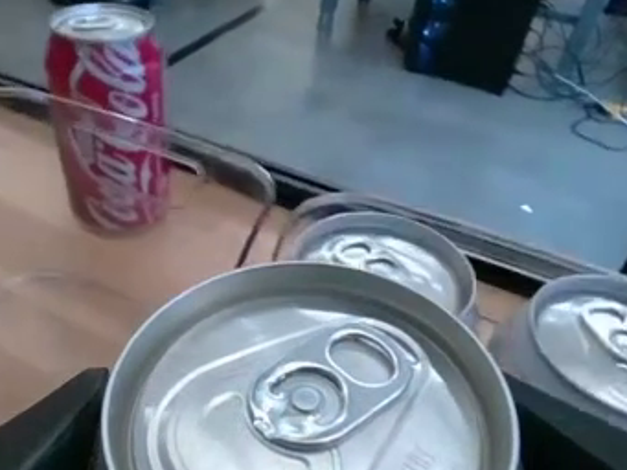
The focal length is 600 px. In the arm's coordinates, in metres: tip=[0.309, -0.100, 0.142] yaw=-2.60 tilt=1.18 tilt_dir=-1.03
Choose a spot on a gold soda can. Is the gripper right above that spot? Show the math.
Gold soda can: pixel (302, 428)
Where the gripper would land: (316, 406)
Offset right in the picture ≈ -0.005 m
Offset up in the picture ≈ -0.020 m
Picture right, in the arm's axes = (cos(yaw), sin(yaw)) = (cos(-2.60), sin(-2.60)) = (-0.857, -0.516)
Picture up, in the arm's axes = (-sin(yaw), cos(yaw)) = (0.516, -0.857)
Move = offset right × picture right + offset up × picture up = -0.005 × (-0.857, -0.516) + (-0.020) × (0.516, -0.857) = (-0.006, 0.020) m
Goal = tip + move = (0.309, -0.100) + (-0.006, 0.020) = (0.303, -0.080) m
Length of the move = √((-0.006)² + 0.020²) = 0.021 m
Lined up (within 0.02 m)? 0.021 ≥ 0.02, so no
